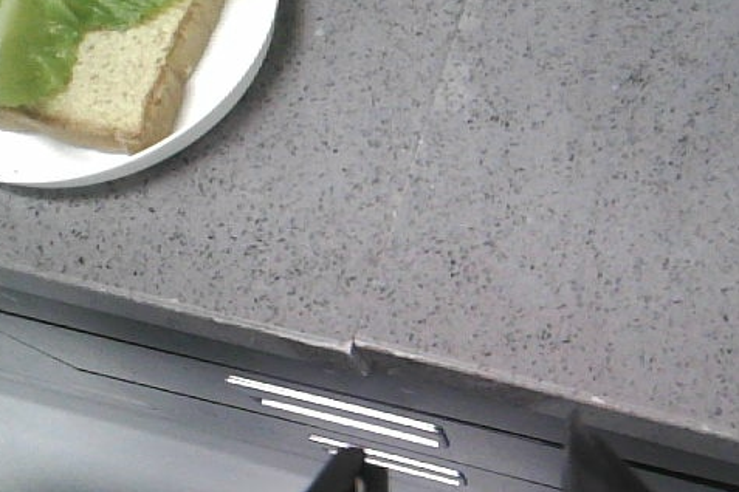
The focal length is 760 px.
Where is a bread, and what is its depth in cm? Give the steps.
Pixel: (121, 98)
Opposite edges: (114, 30), (179, 109)
Size in pixels = sqrt((179 - 114)^2 + (109 - 30)^2) = 102 px
Physical size: about 4.5 cm
Distance from the camera = focal length * physical size / size in pixels = 760 * 4.5 / 102 = 33.5 cm
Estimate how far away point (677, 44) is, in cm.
33.6
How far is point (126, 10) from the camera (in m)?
0.330
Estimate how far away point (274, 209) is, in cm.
32.0
